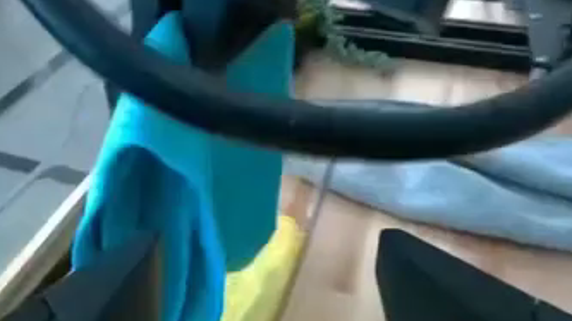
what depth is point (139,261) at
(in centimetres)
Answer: about 8 centimetres
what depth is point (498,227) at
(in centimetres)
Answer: about 40 centimetres
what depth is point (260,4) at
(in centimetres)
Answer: about 23 centimetres
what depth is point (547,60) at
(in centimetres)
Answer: about 56 centimetres
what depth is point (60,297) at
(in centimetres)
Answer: about 7 centimetres
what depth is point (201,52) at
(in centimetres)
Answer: about 23 centimetres
